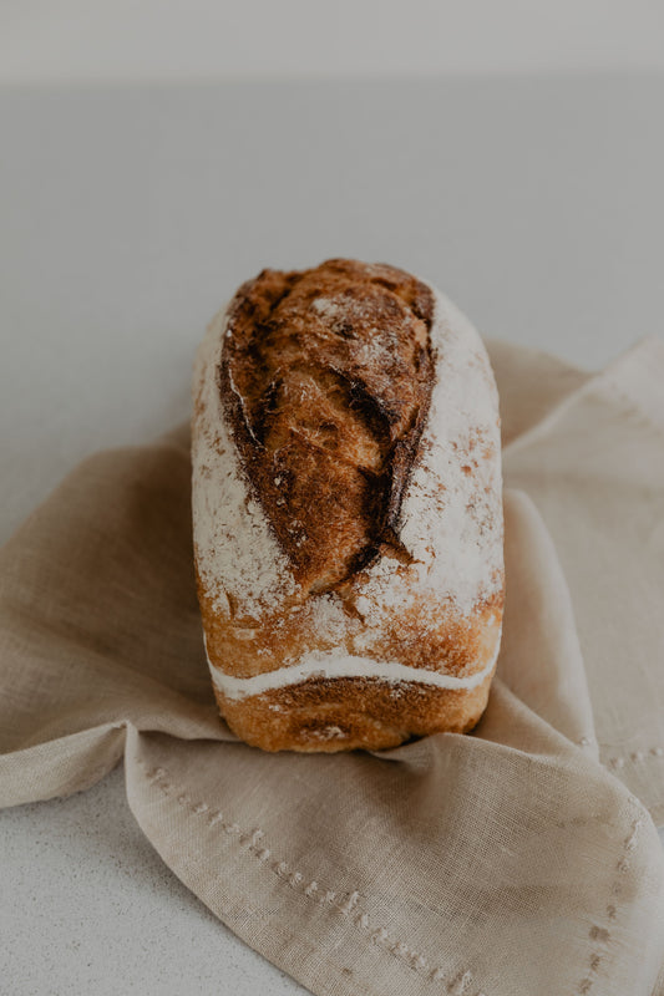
the depth at the bread loaf at column 345, row 509?
=> 598 millimeters
Let me know the depth of the surface at column 126, row 562.
=> 709 millimeters
Compute the depth of the surface at column 258, row 763 in camera coordinates.
=> 643 millimeters
The surface at column 371, row 321 is how far from the camera?
=> 642 millimeters
What's the depth of the surface at column 278, row 473 in this frame?
=> 604 millimeters
